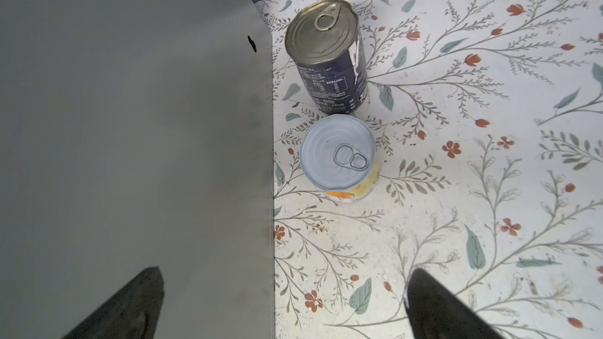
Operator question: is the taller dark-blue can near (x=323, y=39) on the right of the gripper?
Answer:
yes
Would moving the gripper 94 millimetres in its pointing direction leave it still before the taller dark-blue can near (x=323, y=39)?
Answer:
yes
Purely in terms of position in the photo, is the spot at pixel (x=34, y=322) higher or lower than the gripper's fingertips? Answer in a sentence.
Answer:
The spot at pixel (x=34, y=322) is lower in the photo.
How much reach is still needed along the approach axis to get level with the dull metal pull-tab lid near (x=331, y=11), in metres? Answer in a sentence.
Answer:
For the fingertips to be even with the dull metal pull-tab lid near (x=331, y=11), the arm must advance 0.216 metres.
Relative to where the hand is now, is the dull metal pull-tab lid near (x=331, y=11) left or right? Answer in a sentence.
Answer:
Relative to my fingers, the dull metal pull-tab lid near (x=331, y=11) is on my right.
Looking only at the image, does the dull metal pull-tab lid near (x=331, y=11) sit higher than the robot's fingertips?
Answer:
Yes.
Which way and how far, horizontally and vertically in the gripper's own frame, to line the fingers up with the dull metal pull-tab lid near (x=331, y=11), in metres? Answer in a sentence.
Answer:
Move the gripper 0.050 metres to the right and 0.083 metres up.
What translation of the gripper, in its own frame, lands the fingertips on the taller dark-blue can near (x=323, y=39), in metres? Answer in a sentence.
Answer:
Go 0.041 metres to the right, 0.060 metres up and 0.196 metres forward.
